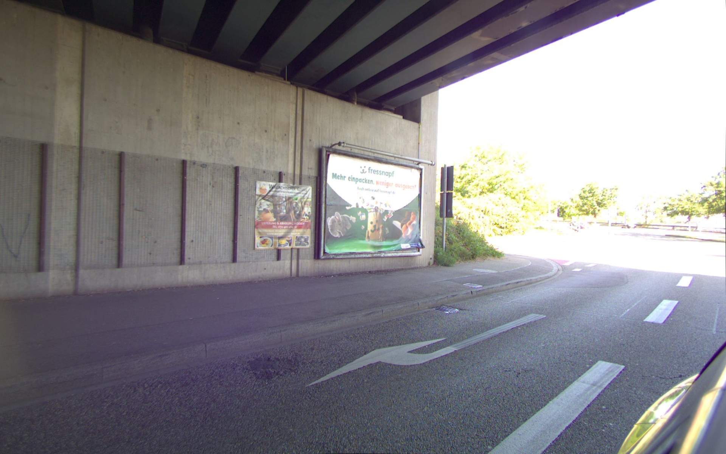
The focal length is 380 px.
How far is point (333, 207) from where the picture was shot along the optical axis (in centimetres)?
959

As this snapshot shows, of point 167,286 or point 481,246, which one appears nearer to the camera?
point 167,286

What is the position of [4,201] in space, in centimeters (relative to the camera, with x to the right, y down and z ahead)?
(-541, -32, 574)

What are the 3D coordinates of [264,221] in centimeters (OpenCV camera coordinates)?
(-213, -2, 852)

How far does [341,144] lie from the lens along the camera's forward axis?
9.31m

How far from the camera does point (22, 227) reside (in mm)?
5876

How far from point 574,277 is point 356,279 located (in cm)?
746

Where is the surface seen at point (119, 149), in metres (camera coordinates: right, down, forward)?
(-4.26, -1.26, 6.70)

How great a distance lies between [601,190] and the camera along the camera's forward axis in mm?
49401

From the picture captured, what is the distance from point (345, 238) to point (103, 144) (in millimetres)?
5556

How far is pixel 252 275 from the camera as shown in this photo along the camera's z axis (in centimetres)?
835

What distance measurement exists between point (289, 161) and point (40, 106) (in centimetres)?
454

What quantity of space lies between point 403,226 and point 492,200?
1654 inches

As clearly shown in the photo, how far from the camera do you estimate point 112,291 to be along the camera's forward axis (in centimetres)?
663

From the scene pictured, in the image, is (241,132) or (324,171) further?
(324,171)

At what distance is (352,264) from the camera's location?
10225mm

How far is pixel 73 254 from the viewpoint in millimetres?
6341

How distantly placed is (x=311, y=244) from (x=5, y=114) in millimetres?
5919

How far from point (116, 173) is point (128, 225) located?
2.99ft

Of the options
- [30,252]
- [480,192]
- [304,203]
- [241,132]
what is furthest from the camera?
[480,192]

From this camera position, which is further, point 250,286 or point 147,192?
point 250,286

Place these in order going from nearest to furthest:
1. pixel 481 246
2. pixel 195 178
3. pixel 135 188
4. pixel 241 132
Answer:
pixel 135 188 < pixel 195 178 < pixel 241 132 < pixel 481 246

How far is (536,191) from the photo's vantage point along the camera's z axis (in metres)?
56.8
